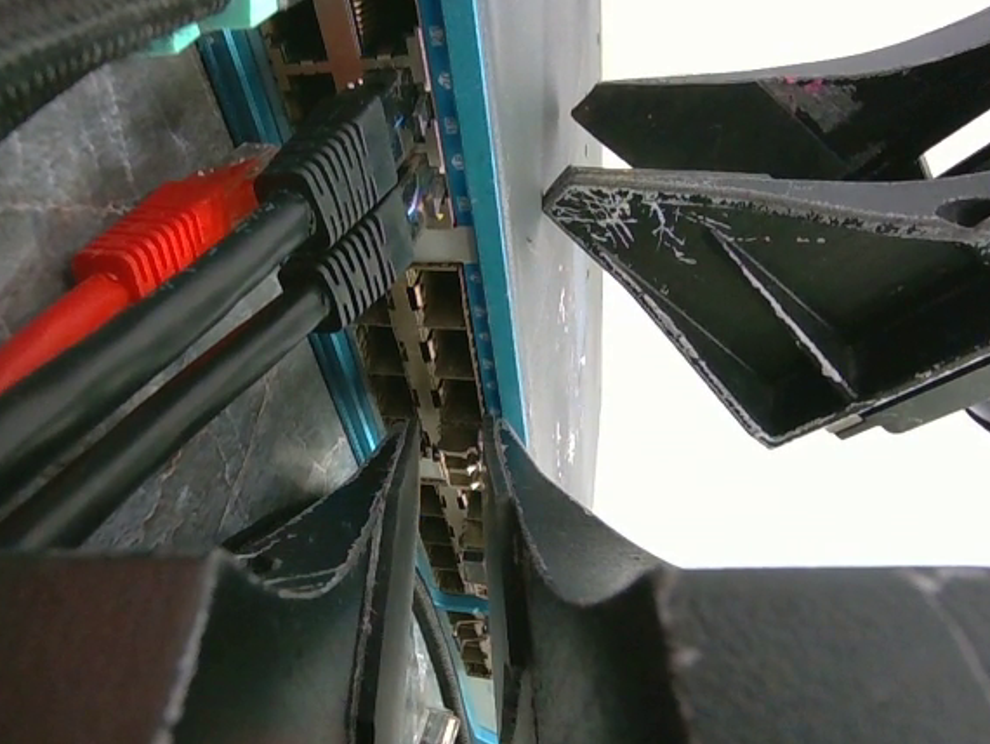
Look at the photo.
In the picture, is moving to the red plug located at (193, 212) from the centre a move towards or away from the right edge? Answer in JSON. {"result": "away from"}
Would the centre of the photo get closer to the red plug located at (193, 212) if the red plug located at (193, 212) were nudged slightly rightward? Answer in JSON. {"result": "yes"}
